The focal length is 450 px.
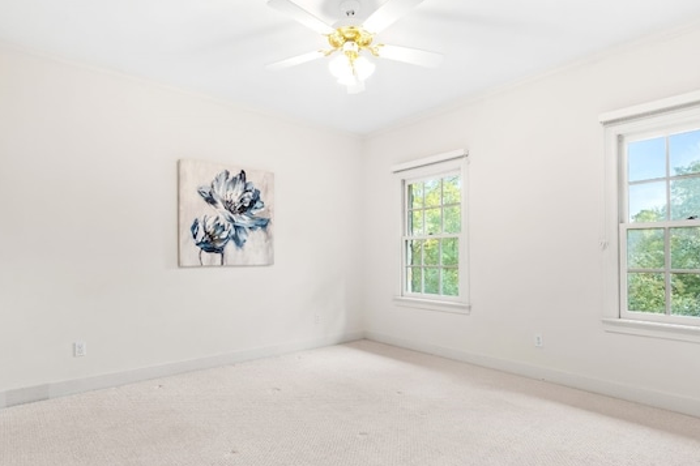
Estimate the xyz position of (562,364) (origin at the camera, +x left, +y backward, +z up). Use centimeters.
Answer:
(-166, -351, -104)

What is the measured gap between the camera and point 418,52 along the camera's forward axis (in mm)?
2769

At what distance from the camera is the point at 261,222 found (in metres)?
4.34

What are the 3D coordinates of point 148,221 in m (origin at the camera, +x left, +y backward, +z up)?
(1.66, -3.62, 0.09)

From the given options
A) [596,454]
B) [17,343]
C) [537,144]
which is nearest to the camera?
[596,454]

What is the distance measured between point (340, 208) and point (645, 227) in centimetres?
291

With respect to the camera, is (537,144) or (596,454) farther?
(537,144)

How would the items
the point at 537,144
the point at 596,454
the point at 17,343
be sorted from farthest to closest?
1. the point at 537,144
2. the point at 17,343
3. the point at 596,454

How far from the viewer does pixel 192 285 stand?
386 centimetres

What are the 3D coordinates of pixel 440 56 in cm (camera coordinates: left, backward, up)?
(-55, -278, 107)

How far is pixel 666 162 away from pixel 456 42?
1.65 meters

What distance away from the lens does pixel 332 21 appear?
281 cm

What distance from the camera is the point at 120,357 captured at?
11.3 feet

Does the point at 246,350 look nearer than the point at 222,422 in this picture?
No

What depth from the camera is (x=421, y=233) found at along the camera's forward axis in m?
4.80

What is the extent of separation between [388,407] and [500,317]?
1.50 metres

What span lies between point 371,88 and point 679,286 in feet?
9.01

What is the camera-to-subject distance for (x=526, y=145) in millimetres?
3800

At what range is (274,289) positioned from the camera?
175 inches

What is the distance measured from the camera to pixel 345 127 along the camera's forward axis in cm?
504

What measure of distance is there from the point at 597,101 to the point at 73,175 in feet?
12.8

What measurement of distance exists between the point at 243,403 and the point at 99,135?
2.30m

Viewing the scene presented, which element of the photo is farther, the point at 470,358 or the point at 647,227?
the point at 470,358
